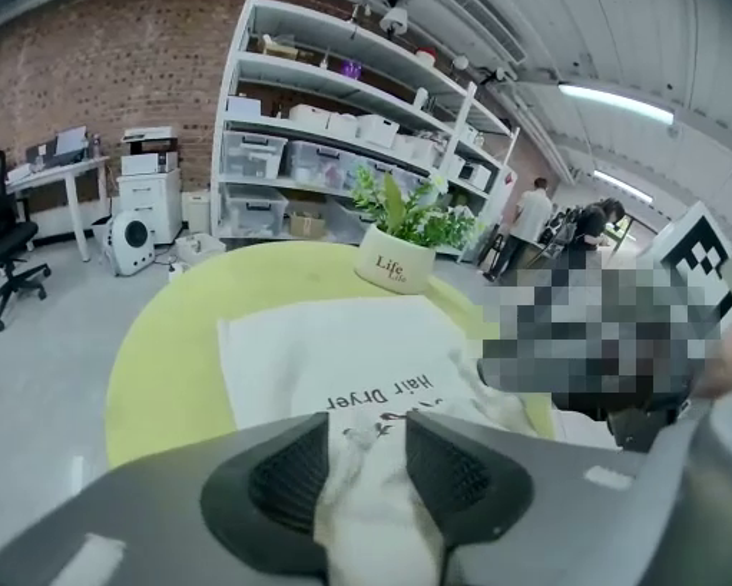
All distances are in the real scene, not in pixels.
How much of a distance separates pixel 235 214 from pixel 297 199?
810 millimetres

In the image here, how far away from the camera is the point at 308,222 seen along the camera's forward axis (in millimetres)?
1707

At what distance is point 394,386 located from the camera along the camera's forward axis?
0.169 meters

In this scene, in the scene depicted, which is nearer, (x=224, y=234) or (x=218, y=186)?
(x=218, y=186)

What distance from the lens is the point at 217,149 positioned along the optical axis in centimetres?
112.8

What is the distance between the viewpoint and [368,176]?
0.328m

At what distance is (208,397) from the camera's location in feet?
0.400

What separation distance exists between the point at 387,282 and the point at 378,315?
0.092 metres

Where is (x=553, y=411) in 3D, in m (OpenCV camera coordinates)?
(0.234, 0.142, 0.195)

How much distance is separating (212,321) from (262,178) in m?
1.556

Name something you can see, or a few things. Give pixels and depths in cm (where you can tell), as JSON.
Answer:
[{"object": "desk", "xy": [159, 367]}, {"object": "bag", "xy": [333, 351], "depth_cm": 18.3}, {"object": "plant", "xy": [400, 231], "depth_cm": 31.4}]

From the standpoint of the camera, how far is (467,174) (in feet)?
7.771

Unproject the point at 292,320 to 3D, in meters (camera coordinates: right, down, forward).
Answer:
(-0.070, 0.025, 0.200)

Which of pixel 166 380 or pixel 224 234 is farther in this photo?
pixel 224 234

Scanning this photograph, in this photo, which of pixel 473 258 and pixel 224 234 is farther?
pixel 473 258

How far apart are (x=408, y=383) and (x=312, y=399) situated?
0.272ft

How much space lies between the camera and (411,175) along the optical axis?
1.799 meters

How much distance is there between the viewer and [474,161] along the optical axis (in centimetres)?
238.8
